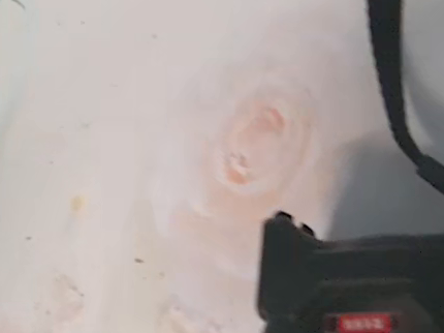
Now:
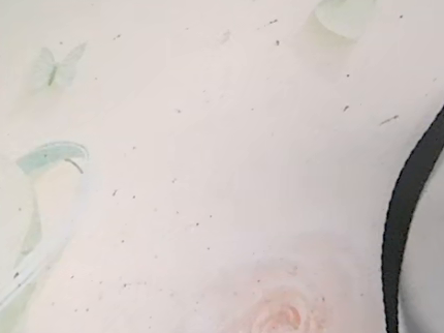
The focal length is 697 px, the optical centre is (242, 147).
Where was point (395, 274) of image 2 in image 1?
[394, 41]
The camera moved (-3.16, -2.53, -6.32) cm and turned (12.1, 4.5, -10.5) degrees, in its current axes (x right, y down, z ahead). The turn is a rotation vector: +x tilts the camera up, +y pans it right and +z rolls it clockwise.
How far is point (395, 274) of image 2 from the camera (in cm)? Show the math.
Same point in image 1: (394, 41)
Lens distortion: small, but non-square pixels can throw off triangulation
Depth by eye ≈ 28.3 cm
